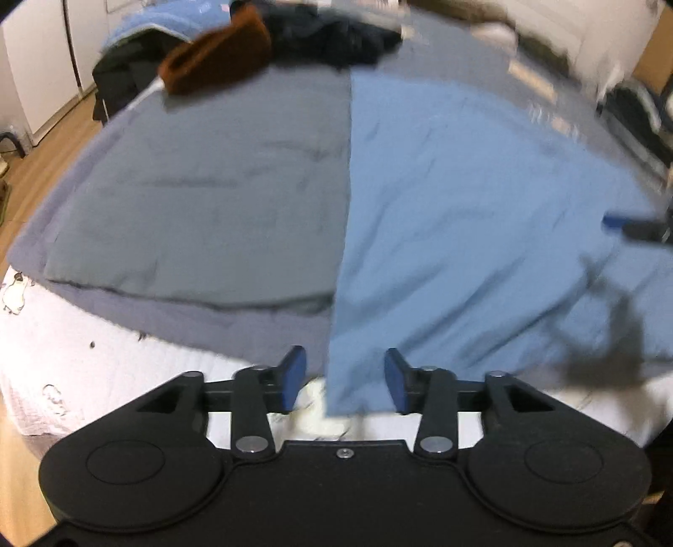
Operator: Which one is closer to the lens, the point at (x=605, y=231) or the point at (x=460, y=56), in this image?
Robot: point at (x=605, y=231)
Operator: From the point at (x=430, y=279), how far is the point at (x=551, y=299)? [m]
Robot: 0.133
Operator: I want to know how far the point at (x=345, y=301) is from the camera. [m]
Robot: 0.242
Operator: Which is nearer to the camera, would you say: the point at (x=430, y=279) or the point at (x=564, y=450)?
Robot: point at (x=564, y=450)
Operator: What is the distance between the camera and the point at (x=566, y=99)? [m]
Robot: 0.743
Operator: Tell me how far into the scene the point at (x=551, y=299) sits, measured from the camera. [m]
Robot: 0.260
